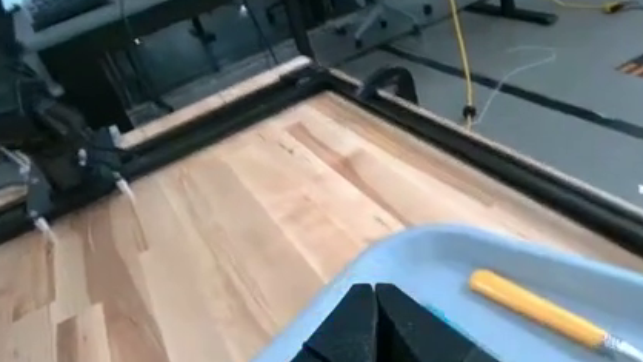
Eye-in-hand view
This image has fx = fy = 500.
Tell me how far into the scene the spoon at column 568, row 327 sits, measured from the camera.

around 29.8 cm

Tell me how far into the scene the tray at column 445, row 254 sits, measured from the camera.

around 38.5 cm

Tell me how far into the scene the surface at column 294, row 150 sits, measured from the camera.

around 61.4 cm

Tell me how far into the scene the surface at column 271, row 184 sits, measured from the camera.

around 56.1 cm

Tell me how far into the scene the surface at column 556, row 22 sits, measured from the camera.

around 296.8 cm

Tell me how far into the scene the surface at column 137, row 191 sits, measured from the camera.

around 63.5 cm

